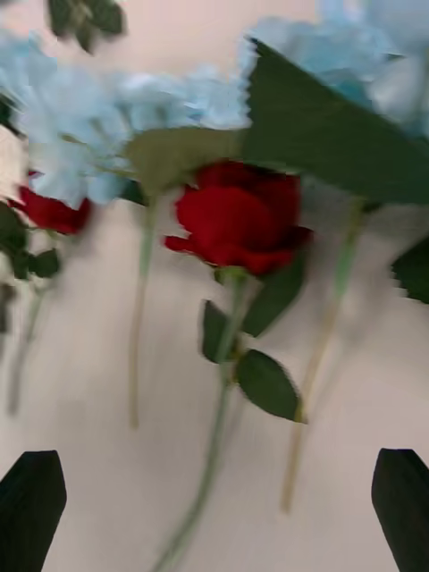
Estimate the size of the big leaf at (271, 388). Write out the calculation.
Real size ≈ 4.9 cm
Opposite edges: (241, 358), (295, 412)
Size in the image = √((295 − 241)² + (412 − 358)²) = 76 px
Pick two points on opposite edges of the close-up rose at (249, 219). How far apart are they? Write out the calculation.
Real size ≈ 8.6 cm
Opposite edges: (177, 202), (311, 234)
Size in the image = √((311 − 177)² + (234 − 202)²) = 138 px
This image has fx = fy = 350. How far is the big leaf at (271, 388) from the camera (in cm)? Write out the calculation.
Distance from the camera = focal length × real size / size in the image = 350 × 4.9 / 76 = 22.6 cm
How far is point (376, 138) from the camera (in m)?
0.100
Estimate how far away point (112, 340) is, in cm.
34.1
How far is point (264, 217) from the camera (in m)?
0.193
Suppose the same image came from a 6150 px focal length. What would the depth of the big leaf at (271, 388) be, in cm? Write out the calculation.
Distance from the camera = focal length × real size / size in the image = 6150 × 4.9 / 76 = 396.5 cm
